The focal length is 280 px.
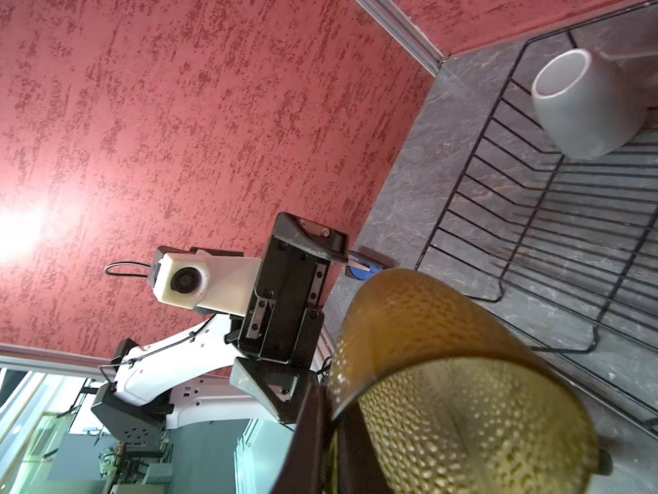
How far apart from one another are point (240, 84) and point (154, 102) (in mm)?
180

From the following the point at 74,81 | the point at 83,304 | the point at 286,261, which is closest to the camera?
the point at 286,261

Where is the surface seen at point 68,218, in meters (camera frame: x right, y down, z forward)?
(-0.548, -0.056, 0.574)

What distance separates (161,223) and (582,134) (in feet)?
2.47

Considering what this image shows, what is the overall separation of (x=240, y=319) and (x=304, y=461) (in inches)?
10.30

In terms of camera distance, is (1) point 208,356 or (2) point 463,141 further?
(2) point 463,141

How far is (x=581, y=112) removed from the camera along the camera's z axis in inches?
11.71

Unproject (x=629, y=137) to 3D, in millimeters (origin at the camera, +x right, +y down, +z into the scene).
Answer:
(337, -115, 313)

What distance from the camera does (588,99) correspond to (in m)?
0.29

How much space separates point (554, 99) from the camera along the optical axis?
297 mm

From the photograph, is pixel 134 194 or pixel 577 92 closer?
pixel 577 92

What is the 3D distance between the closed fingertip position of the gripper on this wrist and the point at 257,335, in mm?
165

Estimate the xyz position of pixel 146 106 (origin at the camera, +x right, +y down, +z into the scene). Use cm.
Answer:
(-37.6, -27.0, 55.8)

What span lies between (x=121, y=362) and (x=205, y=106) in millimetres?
485

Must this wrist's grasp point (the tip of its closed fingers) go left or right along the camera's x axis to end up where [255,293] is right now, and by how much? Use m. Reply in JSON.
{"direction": "left", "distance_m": 0.059}

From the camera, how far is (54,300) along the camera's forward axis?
613 mm

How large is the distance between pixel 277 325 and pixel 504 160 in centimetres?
45.1

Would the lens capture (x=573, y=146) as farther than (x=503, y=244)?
No

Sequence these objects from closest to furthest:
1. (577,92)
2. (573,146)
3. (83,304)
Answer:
1. (577,92)
2. (573,146)
3. (83,304)

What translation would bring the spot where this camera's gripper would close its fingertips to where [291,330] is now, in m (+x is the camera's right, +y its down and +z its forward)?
(-0.032, 0.023, 0.159)

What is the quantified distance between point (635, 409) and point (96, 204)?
87.8 cm

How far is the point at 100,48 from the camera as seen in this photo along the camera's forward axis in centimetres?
50.4

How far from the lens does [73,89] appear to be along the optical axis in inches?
20.08

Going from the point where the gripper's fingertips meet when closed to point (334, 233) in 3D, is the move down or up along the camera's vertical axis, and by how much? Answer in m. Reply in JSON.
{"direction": "up", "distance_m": 0.059}

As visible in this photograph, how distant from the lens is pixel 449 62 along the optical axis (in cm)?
66.8

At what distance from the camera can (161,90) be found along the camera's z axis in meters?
0.56

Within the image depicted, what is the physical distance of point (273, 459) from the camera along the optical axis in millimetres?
761
